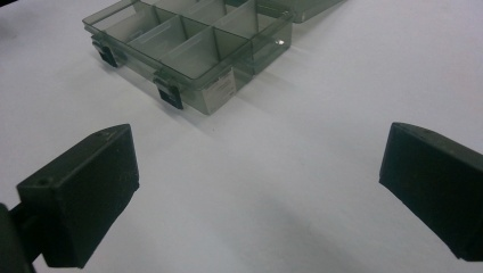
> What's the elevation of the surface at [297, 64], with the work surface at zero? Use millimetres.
0 millimetres.
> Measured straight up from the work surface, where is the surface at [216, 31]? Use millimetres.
38 millimetres.
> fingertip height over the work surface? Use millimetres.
61 millimetres.
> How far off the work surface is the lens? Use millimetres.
155 millimetres.
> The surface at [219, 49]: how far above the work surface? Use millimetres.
18 millimetres.
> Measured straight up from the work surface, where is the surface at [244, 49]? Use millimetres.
38 millimetres.
